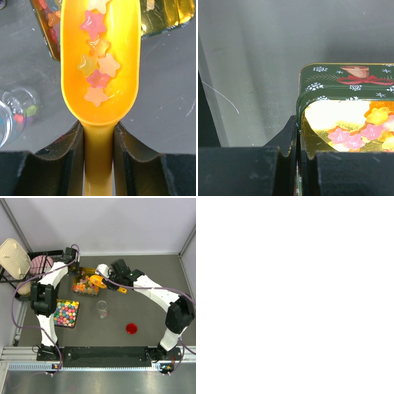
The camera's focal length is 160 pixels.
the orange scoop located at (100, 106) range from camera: 11.8 cm
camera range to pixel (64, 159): 6.4 cm
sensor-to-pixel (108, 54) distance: 11.7 cm
